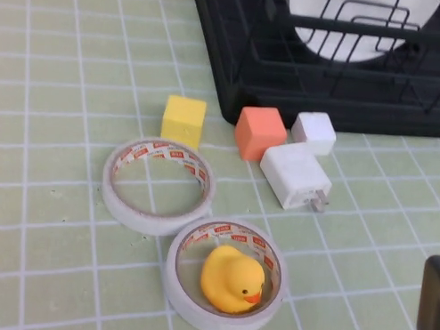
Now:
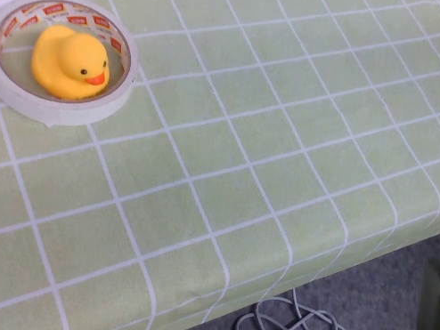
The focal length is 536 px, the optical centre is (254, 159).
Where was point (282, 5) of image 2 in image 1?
[415, 231]
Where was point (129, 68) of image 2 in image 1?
[279, 287]
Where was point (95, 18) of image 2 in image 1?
[254, 238]
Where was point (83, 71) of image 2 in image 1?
[244, 291]
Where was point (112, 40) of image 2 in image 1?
[266, 258]
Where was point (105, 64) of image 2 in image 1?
[262, 285]
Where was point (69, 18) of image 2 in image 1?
[232, 236]
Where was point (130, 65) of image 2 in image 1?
[280, 284]
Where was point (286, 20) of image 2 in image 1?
[418, 246]
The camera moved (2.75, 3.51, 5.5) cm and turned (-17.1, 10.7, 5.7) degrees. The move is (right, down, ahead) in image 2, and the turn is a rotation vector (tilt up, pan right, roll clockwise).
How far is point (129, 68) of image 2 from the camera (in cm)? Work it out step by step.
In image 1: (279, 287)
Lens distortion: small
Without the rotation = (279, 287) rotated by (17.1, -10.7, -5.7) degrees = (183, 127)
Parallax in y = 127 - 68 = 59 px
Pixels from centre = 127 - 159 = -32 px
Depth = (focal length * move down - pixels from centre * move ahead) / parallax = (536 * 3.51 - (-32) * 5.5) / 59 = (1881.36 - (-176)) / 59 = 2057.36 / 59 = 34.9 cm
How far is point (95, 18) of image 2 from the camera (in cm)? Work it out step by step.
In image 1: (254, 238)
Lens distortion: small
Without the rotation = (254, 238) rotated by (17.1, -10.7, -5.7) degrees = (152, 81)
Parallax in y = 81 - 18 = 63 px
Pixels from centre = 81 - 159 = -78 px
Depth = (focal length * move down - pixels from centre * move ahead) / parallax = (536 * 3.51 - (-78) * 5.5) / 63 = (1881.36 - (-429)) / 63 = 2310.36 / 63 = 36.7 cm
